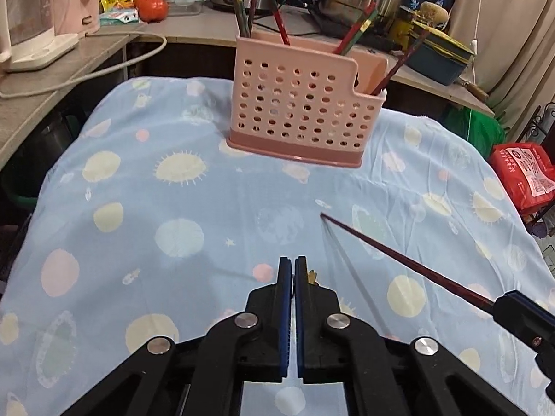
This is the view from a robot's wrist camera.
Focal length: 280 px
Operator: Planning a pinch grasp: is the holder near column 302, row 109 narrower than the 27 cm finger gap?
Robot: Yes
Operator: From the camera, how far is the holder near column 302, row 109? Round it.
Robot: 33 cm
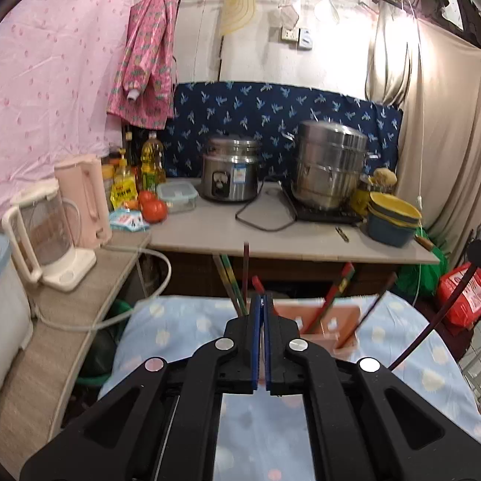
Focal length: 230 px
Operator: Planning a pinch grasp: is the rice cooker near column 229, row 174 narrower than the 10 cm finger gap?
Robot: No
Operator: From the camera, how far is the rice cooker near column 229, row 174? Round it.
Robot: 83 cm
